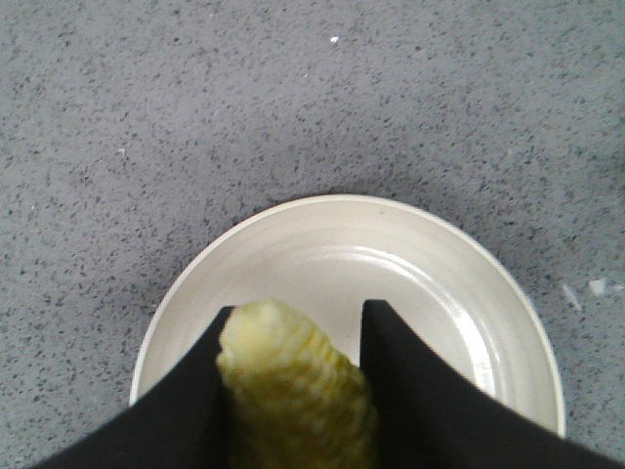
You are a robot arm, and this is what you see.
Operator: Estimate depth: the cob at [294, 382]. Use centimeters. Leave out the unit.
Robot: 8.8
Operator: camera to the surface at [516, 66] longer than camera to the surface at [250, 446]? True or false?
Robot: True.
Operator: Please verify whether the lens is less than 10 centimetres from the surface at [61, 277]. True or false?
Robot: False.
